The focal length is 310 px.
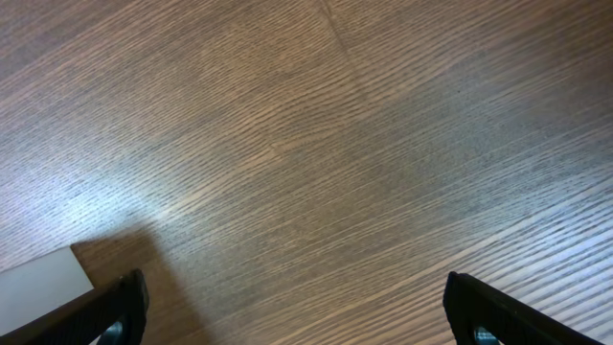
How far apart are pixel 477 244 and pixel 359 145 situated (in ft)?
0.37

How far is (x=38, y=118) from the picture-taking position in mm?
231

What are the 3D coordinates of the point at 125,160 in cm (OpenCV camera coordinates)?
(-13.3, -0.8, 23.1)

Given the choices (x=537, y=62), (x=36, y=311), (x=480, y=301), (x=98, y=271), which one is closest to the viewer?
(x=480, y=301)

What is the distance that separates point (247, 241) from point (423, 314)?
0.465ft

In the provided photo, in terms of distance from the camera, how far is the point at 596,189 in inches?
8.55

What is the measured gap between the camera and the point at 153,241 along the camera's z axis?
0.23 m

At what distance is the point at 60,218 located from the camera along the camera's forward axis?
23.6 centimetres

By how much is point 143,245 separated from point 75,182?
7.0cm

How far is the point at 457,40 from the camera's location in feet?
0.70

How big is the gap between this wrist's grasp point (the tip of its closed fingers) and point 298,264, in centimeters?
14.0

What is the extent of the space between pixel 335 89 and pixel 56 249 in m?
0.24

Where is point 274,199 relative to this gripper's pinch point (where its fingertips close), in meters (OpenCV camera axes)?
(-0.021, -0.014, 0.133)

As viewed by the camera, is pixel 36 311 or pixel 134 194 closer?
pixel 36 311

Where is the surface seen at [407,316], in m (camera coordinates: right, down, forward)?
(0.077, 0.108, 0.230)

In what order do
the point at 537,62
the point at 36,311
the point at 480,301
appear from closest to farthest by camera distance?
1. the point at 480,301
2. the point at 36,311
3. the point at 537,62

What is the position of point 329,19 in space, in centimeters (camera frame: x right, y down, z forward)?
(1.8, -10.7, 21.7)

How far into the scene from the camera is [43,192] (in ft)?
0.77

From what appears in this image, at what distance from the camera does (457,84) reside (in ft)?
0.71

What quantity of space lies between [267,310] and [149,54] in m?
0.21

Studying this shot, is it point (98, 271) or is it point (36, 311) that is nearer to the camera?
point (36, 311)

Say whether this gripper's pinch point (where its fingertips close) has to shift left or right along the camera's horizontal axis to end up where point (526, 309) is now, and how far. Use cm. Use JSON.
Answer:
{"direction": "right", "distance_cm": 4.9}

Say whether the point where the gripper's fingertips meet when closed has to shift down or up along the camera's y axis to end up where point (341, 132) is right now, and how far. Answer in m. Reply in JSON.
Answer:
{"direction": "up", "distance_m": 0.062}

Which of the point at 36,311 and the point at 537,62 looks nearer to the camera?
the point at 36,311

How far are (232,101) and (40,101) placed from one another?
0.15m

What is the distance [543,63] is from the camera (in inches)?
8.37

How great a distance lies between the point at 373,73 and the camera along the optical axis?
21.8 cm
